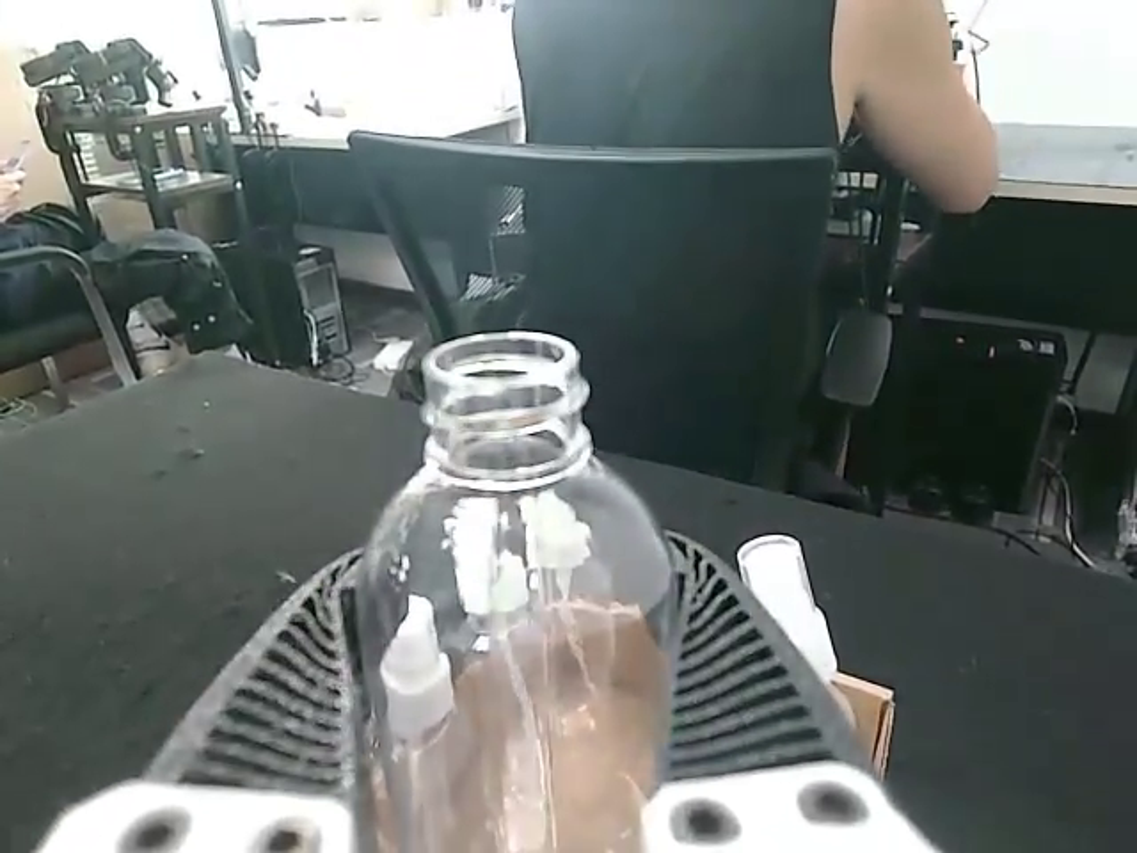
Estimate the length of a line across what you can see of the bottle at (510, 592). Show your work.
Real span ≈ 4.5 cm
Edges: (357, 592), (675, 592)
Apparent span = 675 - 357 = 318 px
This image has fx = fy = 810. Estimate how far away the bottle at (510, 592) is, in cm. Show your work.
Depth = focal length * real span / apparent span = 810 * 4.5 / 318 = 11.5 cm
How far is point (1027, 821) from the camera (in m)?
0.30
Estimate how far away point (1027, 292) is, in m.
1.60
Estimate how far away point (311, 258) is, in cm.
228.6
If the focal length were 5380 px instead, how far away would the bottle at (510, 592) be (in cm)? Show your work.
Depth = focal length * real span / apparent span = 5380 * 4.5 / 318 = 76.1 cm
